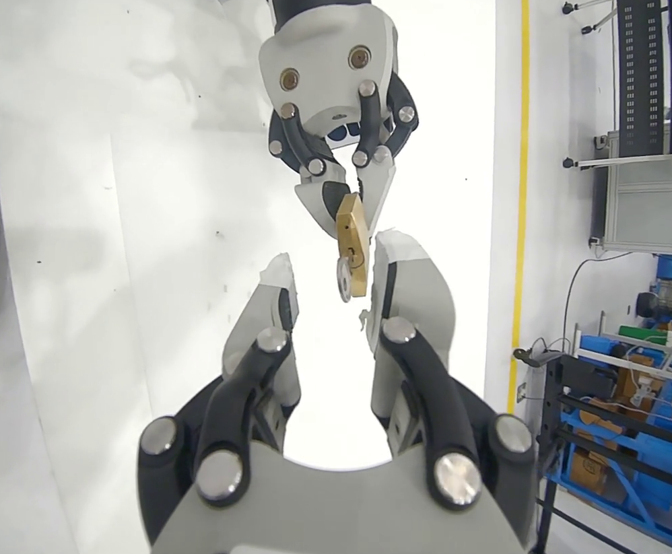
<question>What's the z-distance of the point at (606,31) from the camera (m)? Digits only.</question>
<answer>2.76</answer>
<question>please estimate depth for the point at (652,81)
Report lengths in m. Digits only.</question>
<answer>1.91</answer>
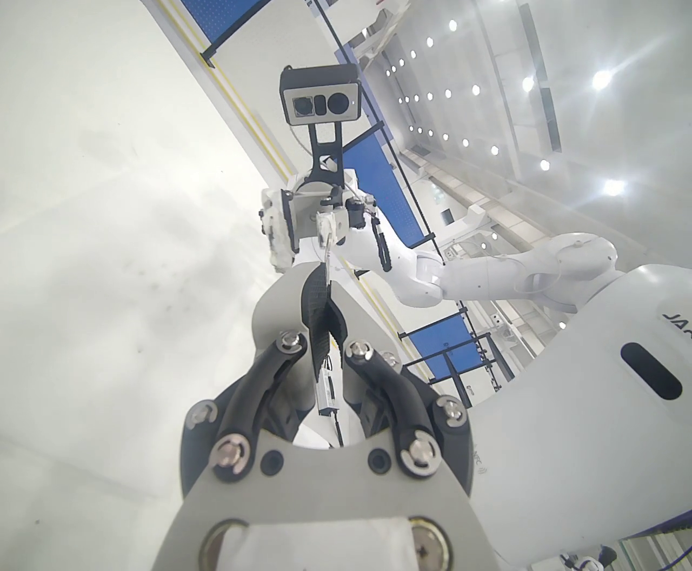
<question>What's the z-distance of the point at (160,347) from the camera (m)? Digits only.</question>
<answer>0.23</answer>
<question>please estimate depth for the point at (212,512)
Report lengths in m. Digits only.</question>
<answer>0.06</answer>
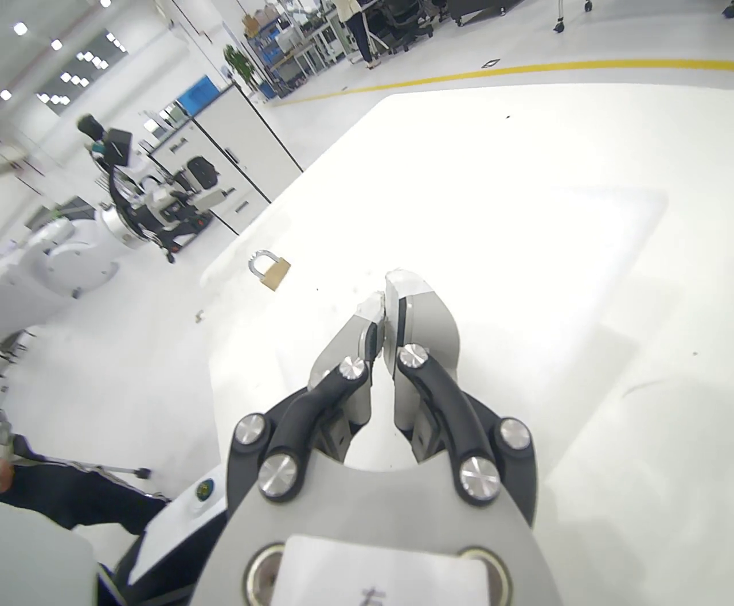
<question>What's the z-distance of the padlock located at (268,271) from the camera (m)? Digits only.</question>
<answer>0.38</answer>
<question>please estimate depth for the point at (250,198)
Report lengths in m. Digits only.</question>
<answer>2.28</answer>
